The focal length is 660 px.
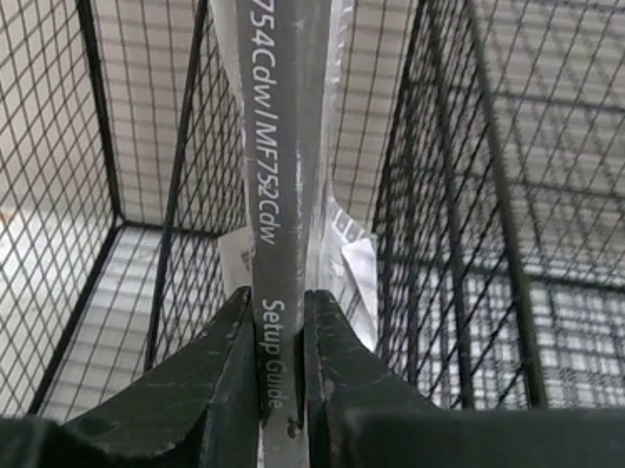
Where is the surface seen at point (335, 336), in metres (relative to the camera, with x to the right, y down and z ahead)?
(0.004, 0.017, 0.109)

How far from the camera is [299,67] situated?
3.58 inches

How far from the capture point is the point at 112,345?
15.56 inches

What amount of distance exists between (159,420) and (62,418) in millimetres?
320

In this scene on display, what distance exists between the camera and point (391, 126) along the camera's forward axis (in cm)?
39.6

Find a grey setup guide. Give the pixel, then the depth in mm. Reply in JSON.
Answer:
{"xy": [279, 152], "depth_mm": 99}

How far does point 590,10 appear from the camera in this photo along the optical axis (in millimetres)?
343

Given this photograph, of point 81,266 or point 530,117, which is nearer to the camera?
point 530,117

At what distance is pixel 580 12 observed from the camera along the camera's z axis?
34.3 centimetres

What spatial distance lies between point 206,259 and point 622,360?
27.4cm

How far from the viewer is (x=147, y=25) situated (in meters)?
0.372

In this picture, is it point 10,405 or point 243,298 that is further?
point 10,405

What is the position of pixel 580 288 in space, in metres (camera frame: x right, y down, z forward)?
(0.185, 0.037, 0.452)

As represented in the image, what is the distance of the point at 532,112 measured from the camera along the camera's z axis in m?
0.389

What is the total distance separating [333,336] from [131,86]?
13.05 inches

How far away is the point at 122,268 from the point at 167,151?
0.276ft

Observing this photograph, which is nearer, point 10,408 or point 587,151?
point 10,408

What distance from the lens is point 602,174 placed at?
418 mm
